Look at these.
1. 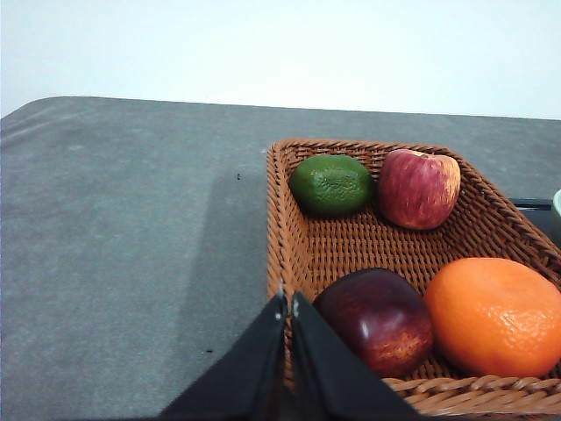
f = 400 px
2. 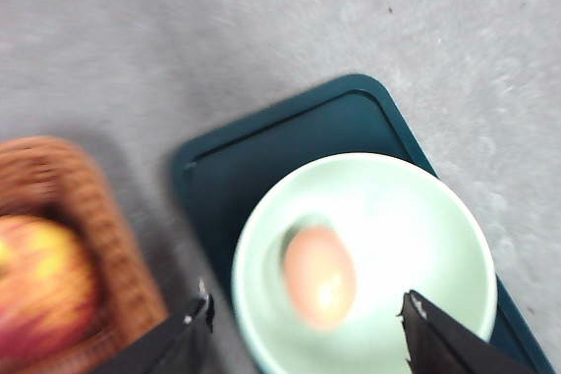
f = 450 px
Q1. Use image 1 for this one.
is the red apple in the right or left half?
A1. Right.

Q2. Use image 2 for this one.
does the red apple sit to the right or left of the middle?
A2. Left.

